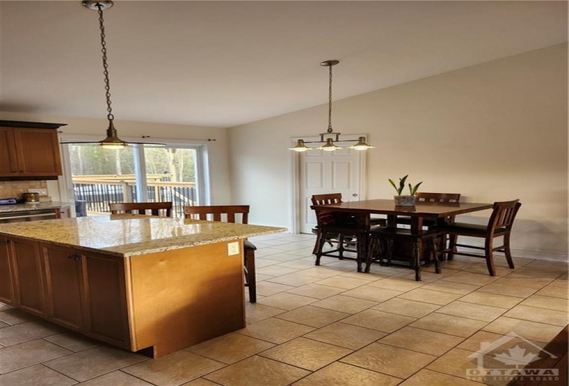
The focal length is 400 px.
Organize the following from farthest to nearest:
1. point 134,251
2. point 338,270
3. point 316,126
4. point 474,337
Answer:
1. point 316,126
2. point 338,270
3. point 474,337
4. point 134,251

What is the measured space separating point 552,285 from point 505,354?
6.18 feet

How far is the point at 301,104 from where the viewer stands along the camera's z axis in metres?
6.55

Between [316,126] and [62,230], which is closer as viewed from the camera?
[62,230]

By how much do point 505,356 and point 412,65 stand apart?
3.61 meters

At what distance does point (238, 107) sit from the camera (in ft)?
20.8

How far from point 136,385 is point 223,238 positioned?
0.97m

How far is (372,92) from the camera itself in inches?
242

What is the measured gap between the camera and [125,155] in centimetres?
662

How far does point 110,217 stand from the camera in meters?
3.74

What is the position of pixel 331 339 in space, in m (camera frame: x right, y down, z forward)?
(0.33, 1.02, 2.76)

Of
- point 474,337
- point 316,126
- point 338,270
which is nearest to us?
point 474,337

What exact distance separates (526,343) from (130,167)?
6.01 meters

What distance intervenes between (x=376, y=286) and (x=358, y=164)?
2802mm

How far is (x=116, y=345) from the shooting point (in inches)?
96.9

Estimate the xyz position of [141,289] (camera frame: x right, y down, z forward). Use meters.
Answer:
(-0.86, 0.58, 2.37)

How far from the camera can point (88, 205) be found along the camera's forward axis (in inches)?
243

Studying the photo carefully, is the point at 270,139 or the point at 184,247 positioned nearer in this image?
the point at 184,247

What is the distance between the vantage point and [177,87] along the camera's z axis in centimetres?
484

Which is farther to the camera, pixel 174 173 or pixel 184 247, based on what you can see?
pixel 174 173

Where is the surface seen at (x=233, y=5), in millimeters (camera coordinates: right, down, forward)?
(-370, -1358, 2869)

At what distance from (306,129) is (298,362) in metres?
4.99

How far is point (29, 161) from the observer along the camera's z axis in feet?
16.4
